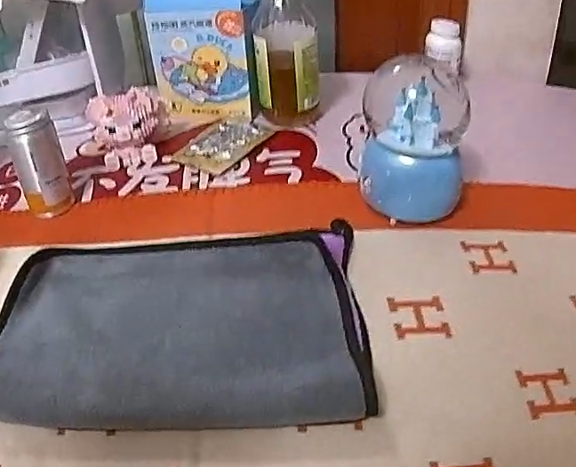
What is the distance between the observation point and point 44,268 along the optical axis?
45.6 cm

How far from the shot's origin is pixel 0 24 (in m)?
0.584

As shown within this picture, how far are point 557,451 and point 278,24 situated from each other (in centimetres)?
50.0

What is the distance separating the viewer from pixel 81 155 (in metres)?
0.636

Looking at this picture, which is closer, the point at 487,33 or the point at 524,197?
the point at 524,197

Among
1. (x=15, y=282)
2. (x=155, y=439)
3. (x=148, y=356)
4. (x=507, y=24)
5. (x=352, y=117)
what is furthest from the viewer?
(x=507, y=24)

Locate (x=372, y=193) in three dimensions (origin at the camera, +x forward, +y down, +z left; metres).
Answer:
(0.506, -0.039, -0.079)

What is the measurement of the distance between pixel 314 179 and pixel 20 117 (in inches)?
12.08

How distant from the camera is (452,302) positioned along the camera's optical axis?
1.435 ft

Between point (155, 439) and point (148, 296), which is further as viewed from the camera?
point (148, 296)

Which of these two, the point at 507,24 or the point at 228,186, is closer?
the point at 228,186

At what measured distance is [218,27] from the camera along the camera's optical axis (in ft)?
1.969

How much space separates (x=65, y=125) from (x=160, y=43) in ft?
0.562

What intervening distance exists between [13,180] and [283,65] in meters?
0.348

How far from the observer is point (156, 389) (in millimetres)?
352

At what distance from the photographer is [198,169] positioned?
59.1 centimetres

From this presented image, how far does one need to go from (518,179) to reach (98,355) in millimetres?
475

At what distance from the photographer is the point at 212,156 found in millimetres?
605

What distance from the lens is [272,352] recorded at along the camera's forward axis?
38.3 centimetres

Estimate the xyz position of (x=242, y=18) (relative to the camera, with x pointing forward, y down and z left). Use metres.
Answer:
(0.588, -0.249, 0.046)

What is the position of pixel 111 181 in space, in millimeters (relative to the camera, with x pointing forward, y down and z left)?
(585, -63, 193)

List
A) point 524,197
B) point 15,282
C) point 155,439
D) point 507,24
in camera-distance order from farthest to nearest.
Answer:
point 507,24, point 524,197, point 15,282, point 155,439

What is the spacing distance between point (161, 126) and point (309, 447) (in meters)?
0.420
